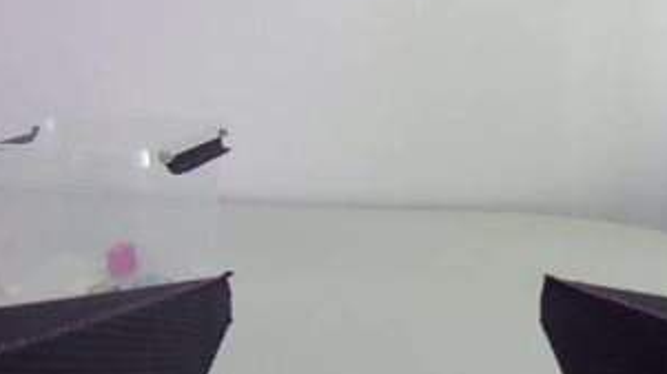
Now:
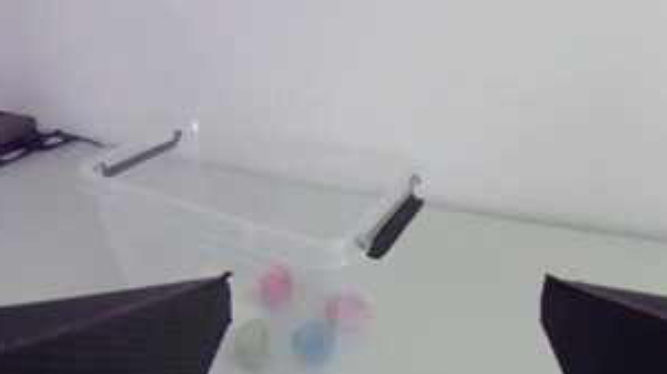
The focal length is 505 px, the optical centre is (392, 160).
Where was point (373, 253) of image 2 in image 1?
[174, 168]
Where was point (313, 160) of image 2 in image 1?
[145, 135]
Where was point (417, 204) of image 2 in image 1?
[223, 149]
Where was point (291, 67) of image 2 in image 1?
[139, 85]
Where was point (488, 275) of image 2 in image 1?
[319, 241]
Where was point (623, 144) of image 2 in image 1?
[441, 119]
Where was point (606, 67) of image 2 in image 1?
[414, 50]
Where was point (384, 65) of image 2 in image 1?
[218, 73]
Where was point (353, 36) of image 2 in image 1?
[190, 50]
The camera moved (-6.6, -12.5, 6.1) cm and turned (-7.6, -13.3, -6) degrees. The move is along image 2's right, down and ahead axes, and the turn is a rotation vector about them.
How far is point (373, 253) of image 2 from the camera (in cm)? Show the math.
Match in image 1: (174, 168)
Lens distortion: too large to triangulate
Depth by eye ≈ 34.8 cm
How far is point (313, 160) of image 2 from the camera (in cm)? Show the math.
Match in image 1: (145, 135)
Lens distortion: too large to triangulate
Depth by eye ≈ 51.1 cm
